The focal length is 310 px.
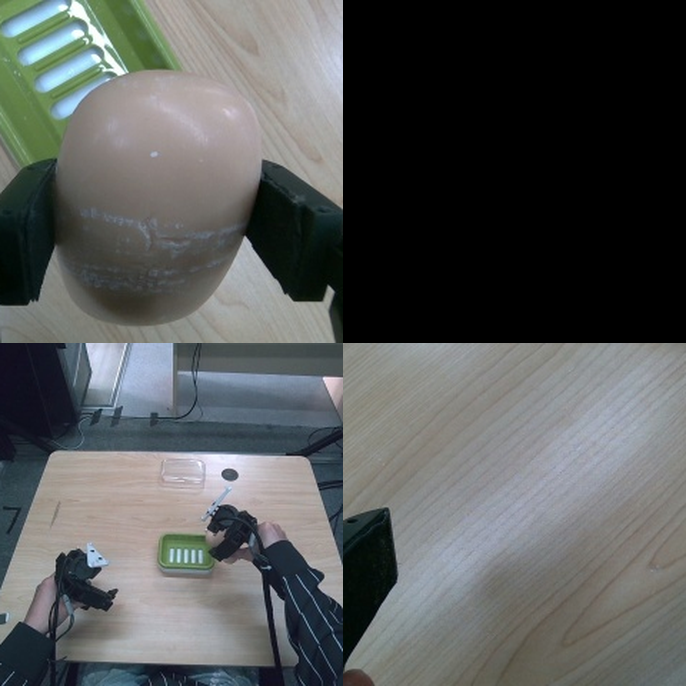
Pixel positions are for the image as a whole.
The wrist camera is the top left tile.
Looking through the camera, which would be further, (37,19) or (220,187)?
(37,19)

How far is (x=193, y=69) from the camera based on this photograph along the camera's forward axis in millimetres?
199

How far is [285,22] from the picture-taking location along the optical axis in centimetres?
21.6

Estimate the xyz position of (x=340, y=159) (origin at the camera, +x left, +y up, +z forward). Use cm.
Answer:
(-11.3, 0.8, 22.4)

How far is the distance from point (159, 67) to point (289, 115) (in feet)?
0.31

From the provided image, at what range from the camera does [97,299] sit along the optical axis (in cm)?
8.6

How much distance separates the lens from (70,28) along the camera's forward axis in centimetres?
17.0

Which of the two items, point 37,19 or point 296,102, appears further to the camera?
point 296,102

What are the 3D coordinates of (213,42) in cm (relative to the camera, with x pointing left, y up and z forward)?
(-2.6, 8.3, 20.3)

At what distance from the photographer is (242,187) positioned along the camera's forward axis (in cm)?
8.3

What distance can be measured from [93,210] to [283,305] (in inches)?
7.01

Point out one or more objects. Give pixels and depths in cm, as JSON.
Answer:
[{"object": "soap", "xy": [159, 193], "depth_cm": 7.5}, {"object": "green dish", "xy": [9, 86], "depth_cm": 15.9}]

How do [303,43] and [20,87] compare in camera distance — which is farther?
[303,43]

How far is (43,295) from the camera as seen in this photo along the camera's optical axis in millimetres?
172

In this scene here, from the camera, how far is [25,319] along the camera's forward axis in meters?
0.17

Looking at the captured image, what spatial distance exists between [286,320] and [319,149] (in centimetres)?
11.4

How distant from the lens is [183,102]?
76 mm

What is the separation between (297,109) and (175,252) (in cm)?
17.2
